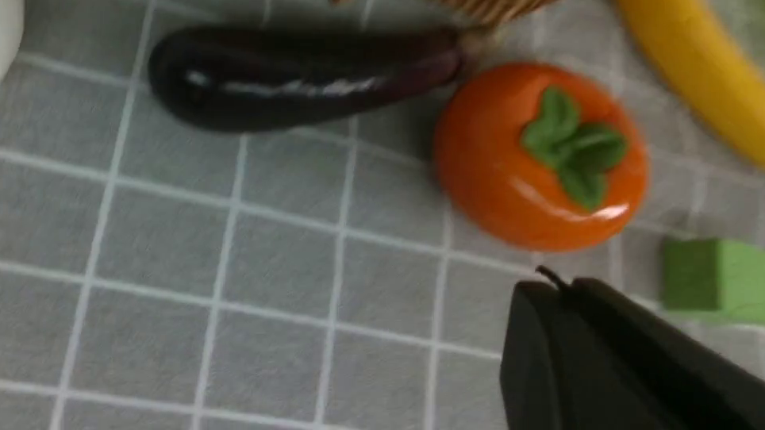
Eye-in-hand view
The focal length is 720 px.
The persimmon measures eight centimetres across.
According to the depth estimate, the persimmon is twenty-eight centimetres from the camera.
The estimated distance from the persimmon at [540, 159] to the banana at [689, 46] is fifteen centimetres.
